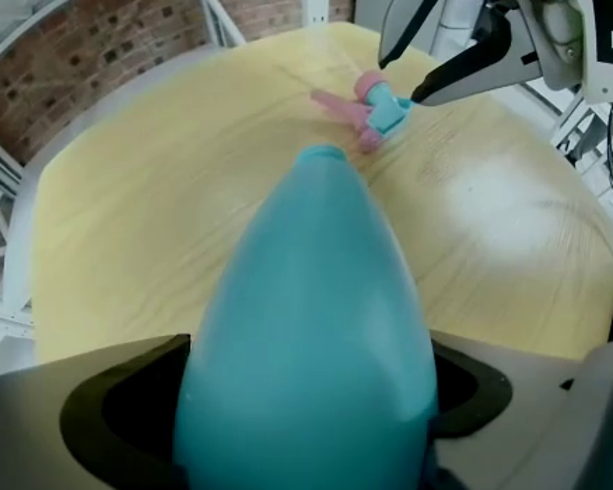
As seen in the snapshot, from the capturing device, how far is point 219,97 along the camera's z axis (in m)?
0.195

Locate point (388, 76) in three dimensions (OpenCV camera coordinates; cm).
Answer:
(10.7, -21.3, 21.5)

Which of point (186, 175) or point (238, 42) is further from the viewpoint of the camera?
point (238, 42)

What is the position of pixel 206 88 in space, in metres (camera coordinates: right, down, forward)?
(-0.121, -0.190, 0.203)

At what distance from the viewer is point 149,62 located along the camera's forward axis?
528 mm

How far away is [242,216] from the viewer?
0.458ft

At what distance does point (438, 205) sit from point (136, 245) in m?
0.227

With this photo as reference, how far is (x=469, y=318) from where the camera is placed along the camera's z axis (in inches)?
4.38

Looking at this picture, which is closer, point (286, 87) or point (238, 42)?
point (286, 87)

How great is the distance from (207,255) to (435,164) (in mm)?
193

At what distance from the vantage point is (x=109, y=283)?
0.120 m

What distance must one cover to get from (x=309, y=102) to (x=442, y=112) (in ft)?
0.493

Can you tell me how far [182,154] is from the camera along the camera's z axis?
0.163m

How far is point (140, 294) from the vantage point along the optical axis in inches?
4.66

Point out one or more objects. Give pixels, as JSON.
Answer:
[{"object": "teal spray bottle", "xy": [311, 335]}]

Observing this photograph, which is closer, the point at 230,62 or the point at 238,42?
the point at 230,62

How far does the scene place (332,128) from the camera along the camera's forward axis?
0.173 m

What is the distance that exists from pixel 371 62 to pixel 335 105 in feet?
0.485
